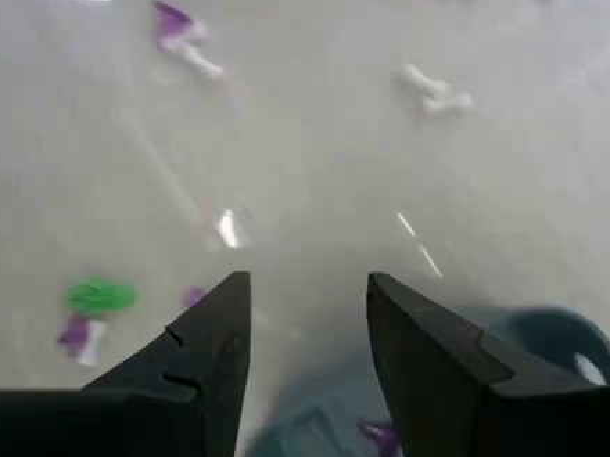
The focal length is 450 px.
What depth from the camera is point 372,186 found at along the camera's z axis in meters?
0.24

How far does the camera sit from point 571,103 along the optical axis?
23.7 centimetres

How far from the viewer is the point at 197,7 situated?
23.7 centimetres

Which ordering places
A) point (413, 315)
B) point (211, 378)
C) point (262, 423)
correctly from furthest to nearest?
point (262, 423), point (413, 315), point (211, 378)

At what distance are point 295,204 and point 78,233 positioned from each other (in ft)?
0.39

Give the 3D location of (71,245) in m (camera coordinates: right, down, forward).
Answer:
(-0.126, 0.009, 0.236)

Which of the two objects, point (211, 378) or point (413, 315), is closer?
point (211, 378)

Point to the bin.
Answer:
(542, 348)

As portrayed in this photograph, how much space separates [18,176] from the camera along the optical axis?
0.24 meters

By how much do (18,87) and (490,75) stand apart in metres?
0.25

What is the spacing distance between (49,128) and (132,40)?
6.6cm

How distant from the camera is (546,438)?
2.00 inches

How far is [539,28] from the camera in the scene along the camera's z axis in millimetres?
237

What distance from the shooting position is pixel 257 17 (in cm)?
23.7

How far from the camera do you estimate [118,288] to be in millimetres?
234

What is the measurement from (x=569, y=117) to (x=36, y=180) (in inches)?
11.10

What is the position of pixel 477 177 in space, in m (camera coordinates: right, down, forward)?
(0.088, -0.026, 0.236)

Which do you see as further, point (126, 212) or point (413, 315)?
point (126, 212)
